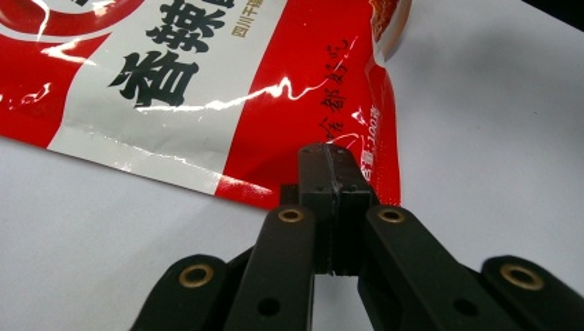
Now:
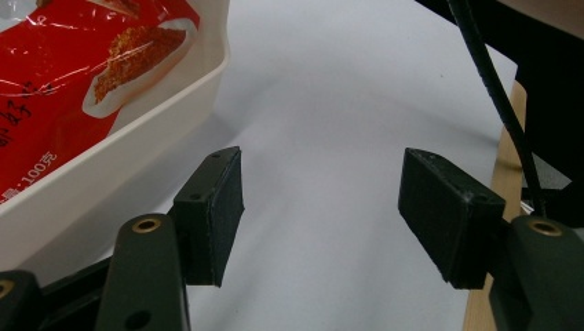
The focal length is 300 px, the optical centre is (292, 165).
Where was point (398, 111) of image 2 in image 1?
out of view
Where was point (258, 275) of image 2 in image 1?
out of view
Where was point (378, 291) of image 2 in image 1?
out of view
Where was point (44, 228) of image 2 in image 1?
out of view
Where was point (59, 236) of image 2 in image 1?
out of view
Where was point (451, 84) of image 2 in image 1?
out of view
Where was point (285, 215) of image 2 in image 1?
out of view
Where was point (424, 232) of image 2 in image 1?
on the gripper
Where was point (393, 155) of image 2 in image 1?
out of view
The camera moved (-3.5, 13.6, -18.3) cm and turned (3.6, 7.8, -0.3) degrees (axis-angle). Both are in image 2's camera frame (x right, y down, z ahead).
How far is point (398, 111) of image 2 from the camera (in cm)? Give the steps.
Same point in image 1: out of view, so can't triangulate
Depth by eye ≈ 27.4 cm
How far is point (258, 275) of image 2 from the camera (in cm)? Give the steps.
Same point in image 1: out of view, so can't triangulate
Depth by eye ≈ 16.0 cm
